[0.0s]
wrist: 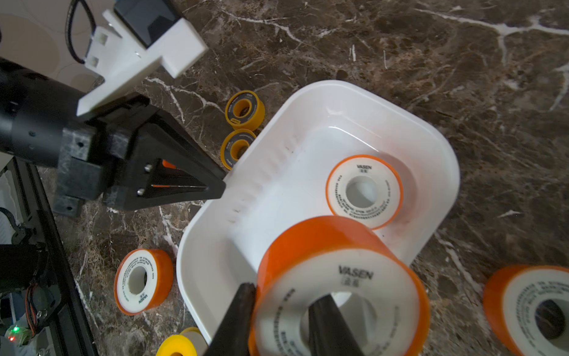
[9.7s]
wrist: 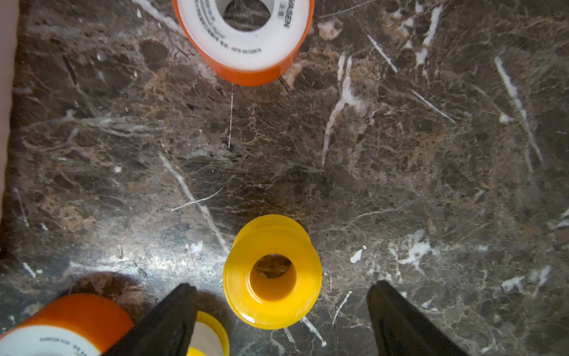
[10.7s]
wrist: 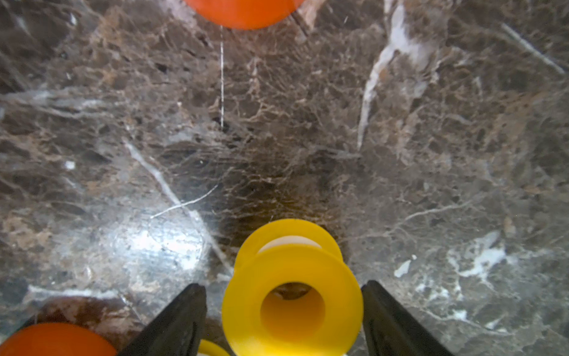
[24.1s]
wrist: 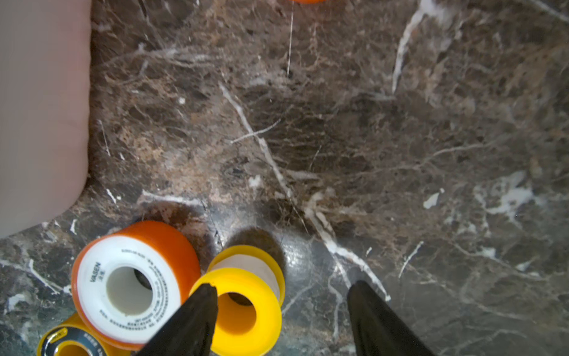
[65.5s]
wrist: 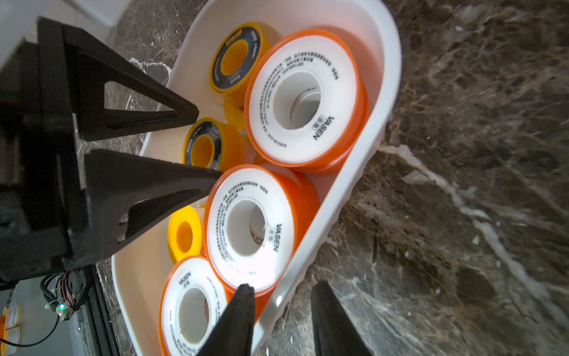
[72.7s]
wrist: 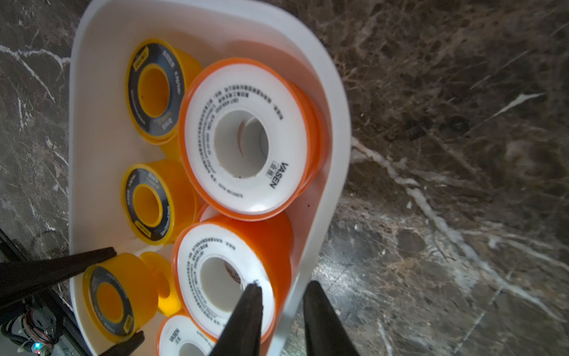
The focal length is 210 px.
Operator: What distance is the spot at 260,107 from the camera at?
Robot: 9.2cm
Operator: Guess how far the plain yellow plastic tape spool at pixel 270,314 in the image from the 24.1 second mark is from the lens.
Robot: 12.1cm
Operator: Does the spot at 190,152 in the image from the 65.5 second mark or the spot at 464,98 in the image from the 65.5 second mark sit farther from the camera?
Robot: The spot at 190,152 in the image from the 65.5 second mark
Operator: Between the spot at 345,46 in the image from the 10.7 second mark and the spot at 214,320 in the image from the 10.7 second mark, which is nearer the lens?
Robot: The spot at 345,46 in the image from the 10.7 second mark
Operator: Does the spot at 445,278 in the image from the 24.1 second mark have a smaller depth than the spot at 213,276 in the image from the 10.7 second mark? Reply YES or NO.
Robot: NO
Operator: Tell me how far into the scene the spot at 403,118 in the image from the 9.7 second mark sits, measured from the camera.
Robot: 14.7cm
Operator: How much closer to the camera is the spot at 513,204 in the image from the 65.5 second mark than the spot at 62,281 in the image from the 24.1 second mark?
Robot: 5.2cm
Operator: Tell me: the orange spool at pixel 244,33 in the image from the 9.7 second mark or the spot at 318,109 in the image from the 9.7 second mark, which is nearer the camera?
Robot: The orange spool at pixel 244,33 in the image from the 9.7 second mark
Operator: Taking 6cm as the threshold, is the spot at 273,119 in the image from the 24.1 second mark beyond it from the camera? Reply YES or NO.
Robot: YES
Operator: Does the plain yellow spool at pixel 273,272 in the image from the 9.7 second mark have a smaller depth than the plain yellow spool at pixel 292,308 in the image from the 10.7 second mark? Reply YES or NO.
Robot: NO
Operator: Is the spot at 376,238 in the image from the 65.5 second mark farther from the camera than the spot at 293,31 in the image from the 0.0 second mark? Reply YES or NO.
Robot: NO
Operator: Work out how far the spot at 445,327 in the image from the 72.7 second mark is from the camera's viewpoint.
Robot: 12.9cm
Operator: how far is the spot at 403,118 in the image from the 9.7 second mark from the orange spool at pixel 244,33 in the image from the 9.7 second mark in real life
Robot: 11.7cm
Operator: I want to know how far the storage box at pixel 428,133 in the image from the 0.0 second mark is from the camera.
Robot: 16.3cm
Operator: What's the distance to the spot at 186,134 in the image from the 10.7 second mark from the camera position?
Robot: 9.3cm
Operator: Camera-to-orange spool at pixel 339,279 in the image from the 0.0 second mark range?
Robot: 7.7cm
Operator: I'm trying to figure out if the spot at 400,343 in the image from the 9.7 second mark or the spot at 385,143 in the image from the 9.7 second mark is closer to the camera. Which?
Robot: The spot at 400,343 in the image from the 9.7 second mark
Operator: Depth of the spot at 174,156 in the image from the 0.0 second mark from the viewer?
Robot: 15.6cm
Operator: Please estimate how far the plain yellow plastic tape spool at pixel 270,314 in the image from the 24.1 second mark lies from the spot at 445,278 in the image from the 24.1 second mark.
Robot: 11.7cm
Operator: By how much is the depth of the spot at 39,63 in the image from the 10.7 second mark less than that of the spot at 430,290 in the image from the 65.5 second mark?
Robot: 3.6cm
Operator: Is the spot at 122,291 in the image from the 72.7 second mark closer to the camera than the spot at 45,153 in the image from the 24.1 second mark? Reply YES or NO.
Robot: NO
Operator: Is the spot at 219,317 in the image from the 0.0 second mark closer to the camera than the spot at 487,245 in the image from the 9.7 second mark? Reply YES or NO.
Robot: NO
